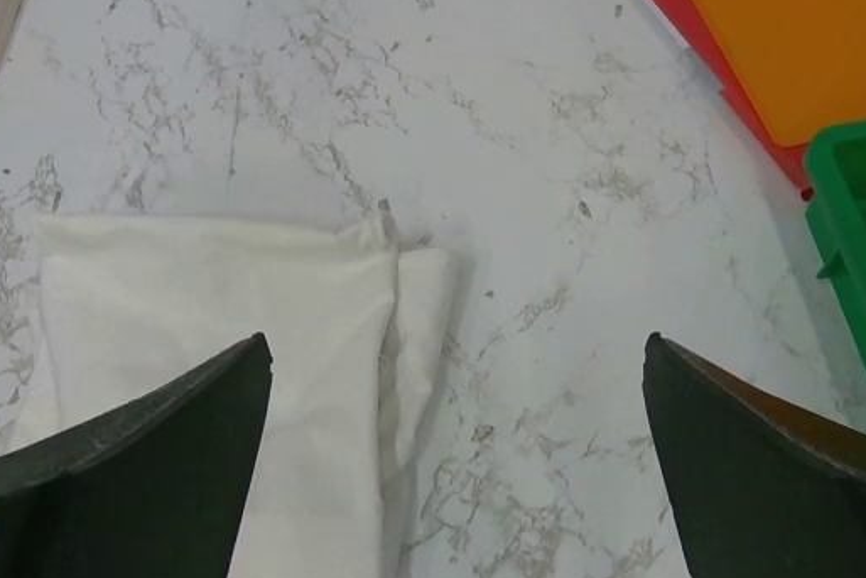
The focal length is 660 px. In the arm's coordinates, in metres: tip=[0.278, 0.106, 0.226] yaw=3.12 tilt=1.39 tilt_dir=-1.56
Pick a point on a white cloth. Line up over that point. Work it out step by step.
White cloth: pixel (146, 296)
Spot straight below the gripper: (531, 514)
Gap right in the picture ~ -0.217 m
Gap up in the picture ~ 0.122 m
Picture right, in the arm's axes = (cos(yaw), sin(yaw)) = (cos(3.12), sin(3.12)) = (-1.000, 0.022)
Picture up, in the arm's axes = (-sin(yaw), cos(yaw)) = (-0.022, -1.000)
Move = gap right * picture right + gap up * picture up = -0.217 * (-1.000, 0.022) + 0.122 * (-0.022, -1.000) = (0.214, -0.127) m
New position = tip + move = (0.278, 0.106) + (0.214, -0.127) = (0.492, -0.021) m
Length of the move = sqrt(0.214**2 + (-0.127)**2) = 0.249 m
Lined up already (within 0.02 m)? 0.249 >= 0.02, so no
